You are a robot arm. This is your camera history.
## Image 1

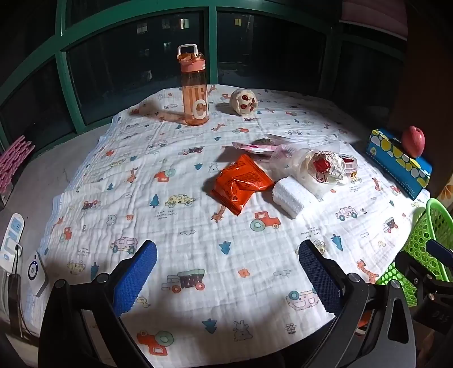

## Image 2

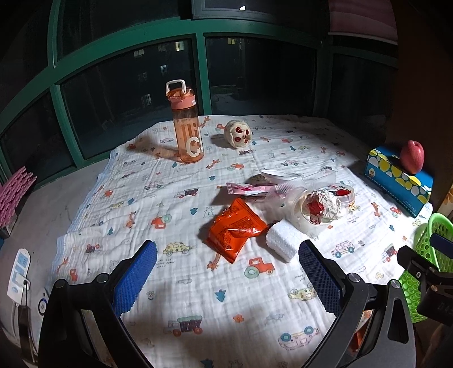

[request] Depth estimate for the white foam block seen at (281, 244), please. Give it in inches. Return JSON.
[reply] {"answer_in": 9.9}
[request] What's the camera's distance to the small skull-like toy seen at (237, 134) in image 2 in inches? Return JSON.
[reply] {"answer_in": 19.7}
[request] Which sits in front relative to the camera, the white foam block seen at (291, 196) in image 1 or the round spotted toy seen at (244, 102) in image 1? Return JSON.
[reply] {"answer": "white foam block"}
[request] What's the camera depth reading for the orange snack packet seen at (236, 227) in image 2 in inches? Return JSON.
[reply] {"answer_in": 10.9}
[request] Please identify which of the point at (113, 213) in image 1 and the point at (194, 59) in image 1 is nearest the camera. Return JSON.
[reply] {"answer": "point at (113, 213) in image 1"}
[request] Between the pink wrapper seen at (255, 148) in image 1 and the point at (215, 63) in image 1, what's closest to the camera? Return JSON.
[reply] {"answer": "pink wrapper seen at (255, 148) in image 1"}
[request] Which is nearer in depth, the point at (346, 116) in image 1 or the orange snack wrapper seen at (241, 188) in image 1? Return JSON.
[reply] {"answer": "orange snack wrapper seen at (241, 188) in image 1"}
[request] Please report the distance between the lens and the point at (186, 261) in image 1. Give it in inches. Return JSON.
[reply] {"answer_in": 8.3}
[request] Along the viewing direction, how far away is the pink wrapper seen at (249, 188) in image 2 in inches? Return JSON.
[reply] {"answer_in": 12.8}
